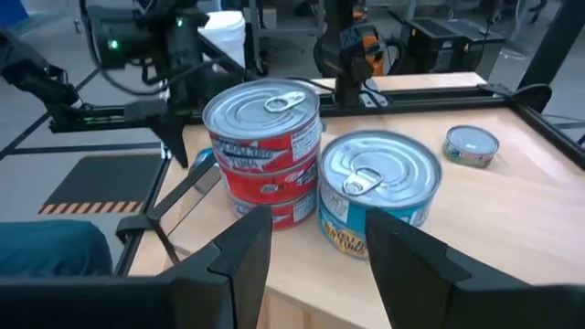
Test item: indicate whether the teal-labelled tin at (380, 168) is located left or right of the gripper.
right
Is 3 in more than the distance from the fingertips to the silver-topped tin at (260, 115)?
no
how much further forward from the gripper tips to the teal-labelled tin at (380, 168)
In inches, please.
roughly 4.0 in
